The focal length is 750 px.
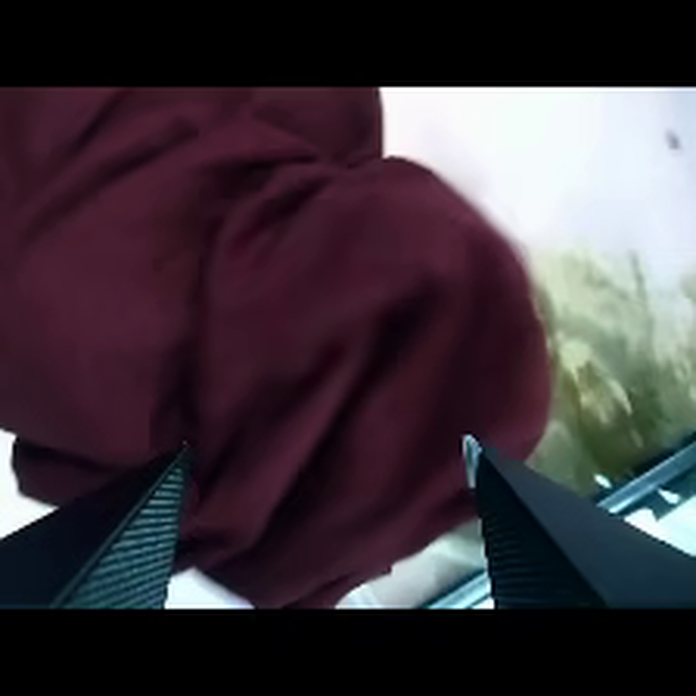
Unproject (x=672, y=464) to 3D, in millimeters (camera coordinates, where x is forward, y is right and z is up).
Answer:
(446, 208, -62)

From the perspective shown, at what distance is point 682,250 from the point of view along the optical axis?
41.6 centimetres

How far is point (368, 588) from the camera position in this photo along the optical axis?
415 mm

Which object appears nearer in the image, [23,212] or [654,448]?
[23,212]

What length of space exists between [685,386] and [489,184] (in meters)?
0.173

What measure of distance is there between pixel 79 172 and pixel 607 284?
0.913 feet

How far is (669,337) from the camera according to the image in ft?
1.400

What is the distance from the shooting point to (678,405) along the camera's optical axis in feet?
1.437

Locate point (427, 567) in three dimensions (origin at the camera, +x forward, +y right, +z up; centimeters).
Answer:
(42.0, 5.8, -11.7)

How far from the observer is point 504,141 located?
1.244 ft

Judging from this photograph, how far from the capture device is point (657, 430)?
0.438m

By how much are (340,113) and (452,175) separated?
6.6 centimetres

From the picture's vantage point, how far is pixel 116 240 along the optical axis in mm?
323

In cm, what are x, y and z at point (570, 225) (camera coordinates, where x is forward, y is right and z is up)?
(39.7, 13.1, 7.2)

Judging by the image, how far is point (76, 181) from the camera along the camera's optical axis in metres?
0.319

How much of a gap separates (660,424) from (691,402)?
0.023m

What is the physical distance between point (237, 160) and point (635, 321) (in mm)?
239

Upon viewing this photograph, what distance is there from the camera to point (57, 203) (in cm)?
31.8

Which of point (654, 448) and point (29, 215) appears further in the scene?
point (654, 448)

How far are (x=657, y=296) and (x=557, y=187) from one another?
89mm
